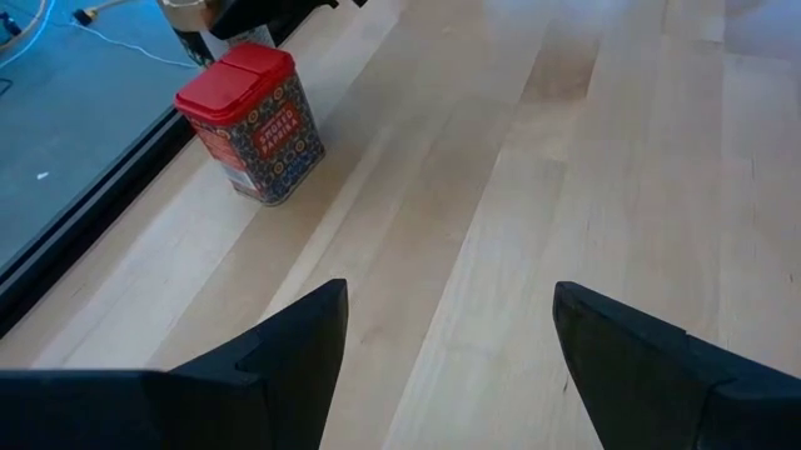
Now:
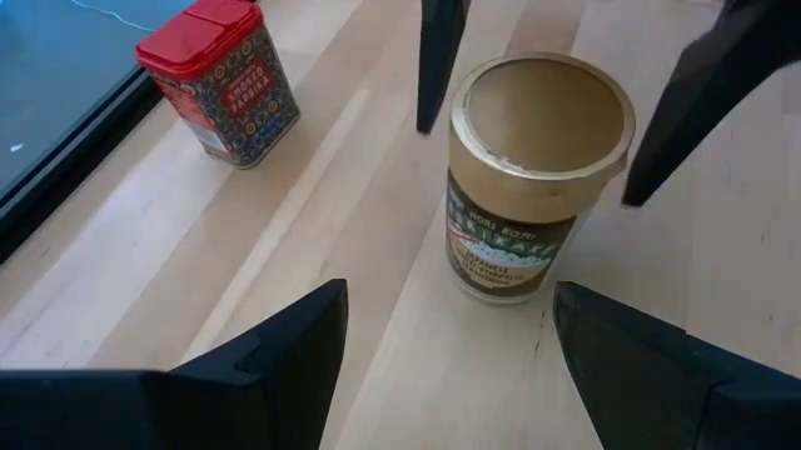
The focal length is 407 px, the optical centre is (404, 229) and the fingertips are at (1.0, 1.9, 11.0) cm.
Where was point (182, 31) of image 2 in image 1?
[219, 80]
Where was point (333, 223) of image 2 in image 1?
[361, 257]
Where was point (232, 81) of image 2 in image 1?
[263, 125]
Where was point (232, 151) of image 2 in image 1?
[261, 190]
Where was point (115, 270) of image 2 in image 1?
[147, 307]
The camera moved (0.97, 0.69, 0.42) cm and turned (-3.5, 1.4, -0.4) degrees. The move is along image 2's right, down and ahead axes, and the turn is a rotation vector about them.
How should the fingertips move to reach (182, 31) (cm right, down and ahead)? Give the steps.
In image 1: (219, 80)
Lens distortion: small, but the point shifts too little to triangulate reliably
Estimated depth: about 22.0 cm
Right of the camera: about -12.2 cm
Down from the camera: about -10.8 cm
Offset = (right, down, depth) - fingertips = (-12.2, -10.8, 22.0) - (1.0, 1.9, 11.0) = (-13.2, -12.7, 11.0) cm
Between the fingers? no
